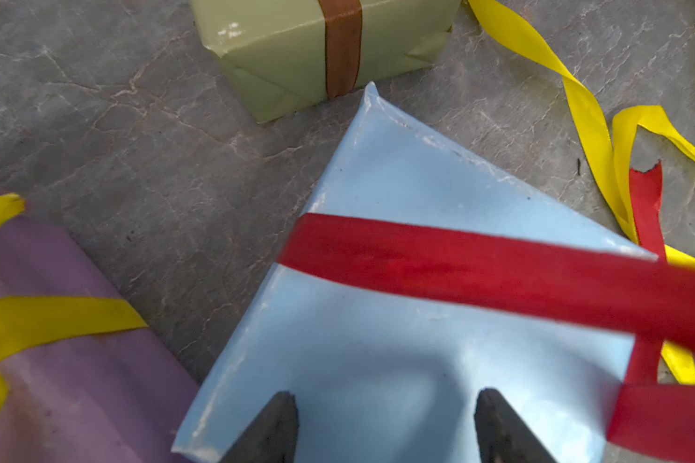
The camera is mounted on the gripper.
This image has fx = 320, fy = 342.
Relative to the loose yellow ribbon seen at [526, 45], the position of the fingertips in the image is lower.
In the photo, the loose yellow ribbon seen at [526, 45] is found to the right of the gripper.
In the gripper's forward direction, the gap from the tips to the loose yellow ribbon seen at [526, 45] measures 7.2 inches.
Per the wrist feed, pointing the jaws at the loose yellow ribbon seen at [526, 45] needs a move up.
